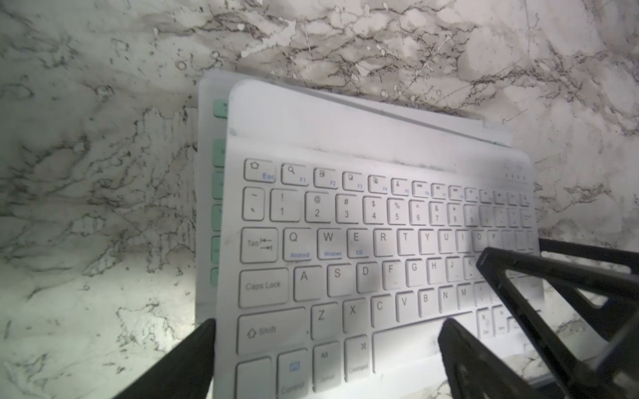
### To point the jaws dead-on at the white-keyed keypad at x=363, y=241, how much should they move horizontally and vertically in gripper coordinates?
Right 0.7 inches and up 0.9 inches.

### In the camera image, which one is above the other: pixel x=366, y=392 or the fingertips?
The fingertips.

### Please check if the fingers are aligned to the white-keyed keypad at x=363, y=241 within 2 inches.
Yes.

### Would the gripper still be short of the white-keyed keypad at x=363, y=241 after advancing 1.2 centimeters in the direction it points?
Yes.

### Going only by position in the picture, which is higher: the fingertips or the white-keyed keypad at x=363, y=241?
The white-keyed keypad at x=363, y=241.

